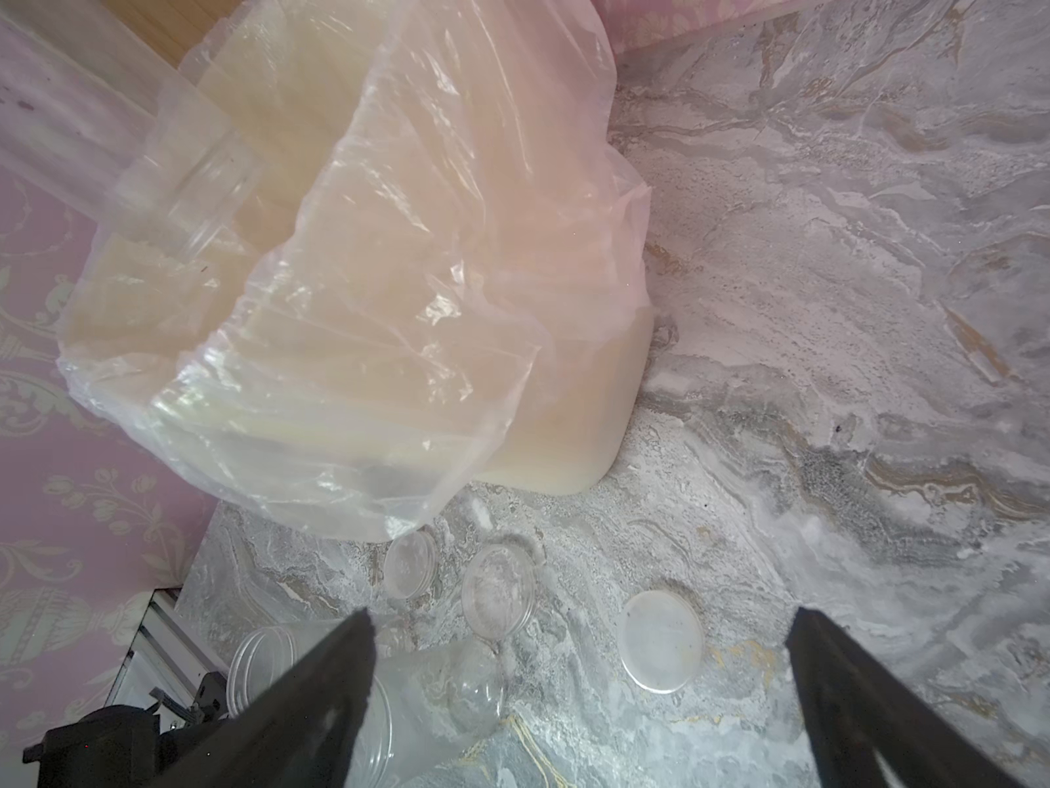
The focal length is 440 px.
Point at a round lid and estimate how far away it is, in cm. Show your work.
Location: (658, 630)
Endpoints: (617, 641), (703, 641)
Span in the image = 703 - 617 = 86 px
Real span ≈ 5.6 cm
Distance from the camera = focal length × real span / span in the image = 440 × 5.6 / 86 = 28.7 cm
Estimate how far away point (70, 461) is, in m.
0.54
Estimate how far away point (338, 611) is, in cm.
43.8
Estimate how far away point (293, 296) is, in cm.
11.9
